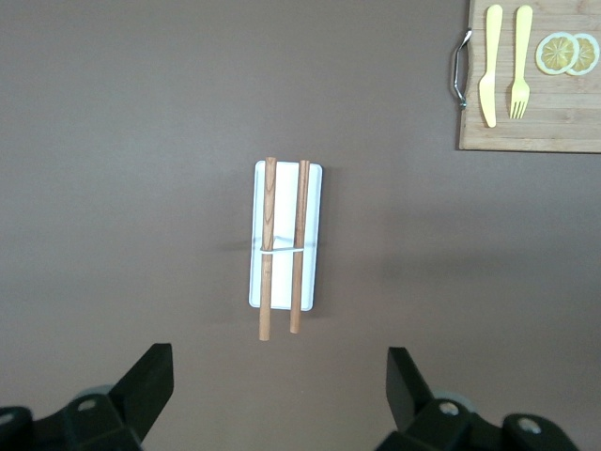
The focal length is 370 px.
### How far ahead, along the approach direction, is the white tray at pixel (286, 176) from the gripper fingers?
~40.1 centimeters

